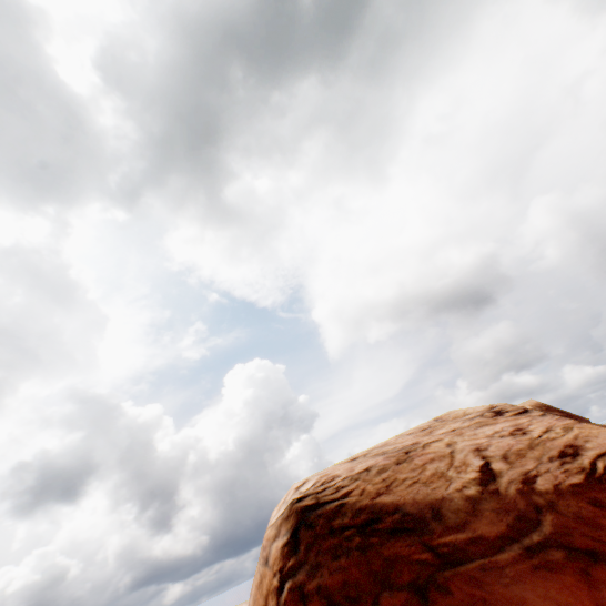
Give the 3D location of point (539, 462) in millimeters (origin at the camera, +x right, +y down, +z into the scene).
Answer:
(4746, 3257, 6877)

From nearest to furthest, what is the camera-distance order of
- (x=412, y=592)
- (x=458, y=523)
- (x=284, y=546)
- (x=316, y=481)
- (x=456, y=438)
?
(x=412, y=592), (x=458, y=523), (x=284, y=546), (x=316, y=481), (x=456, y=438)

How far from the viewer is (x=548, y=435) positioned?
7848 millimetres

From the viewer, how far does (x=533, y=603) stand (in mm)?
4539

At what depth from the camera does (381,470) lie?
7.72 meters

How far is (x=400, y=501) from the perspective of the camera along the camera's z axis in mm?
6367

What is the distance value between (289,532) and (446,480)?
325 centimetres

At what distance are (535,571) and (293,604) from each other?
3.75 m

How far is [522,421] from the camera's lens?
9413 mm

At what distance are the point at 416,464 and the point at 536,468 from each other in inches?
90.1

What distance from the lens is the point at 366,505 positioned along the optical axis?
252 inches

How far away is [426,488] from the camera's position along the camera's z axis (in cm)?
662

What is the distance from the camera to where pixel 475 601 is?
15.4 feet

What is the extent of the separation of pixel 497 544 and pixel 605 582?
4.37ft

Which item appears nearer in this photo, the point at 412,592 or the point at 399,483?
the point at 412,592

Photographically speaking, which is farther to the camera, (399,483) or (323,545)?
(399,483)

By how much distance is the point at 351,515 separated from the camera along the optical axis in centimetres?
627

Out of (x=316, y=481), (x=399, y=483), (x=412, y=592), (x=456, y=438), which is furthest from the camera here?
(x=456, y=438)

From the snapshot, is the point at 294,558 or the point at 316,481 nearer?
the point at 294,558

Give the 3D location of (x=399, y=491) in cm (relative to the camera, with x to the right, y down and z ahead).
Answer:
(188, 374, 668)

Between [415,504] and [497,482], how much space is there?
5.48 feet

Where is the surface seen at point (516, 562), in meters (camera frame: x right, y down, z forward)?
(3.20, 3.93, 5.05)

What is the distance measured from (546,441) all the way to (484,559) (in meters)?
3.60
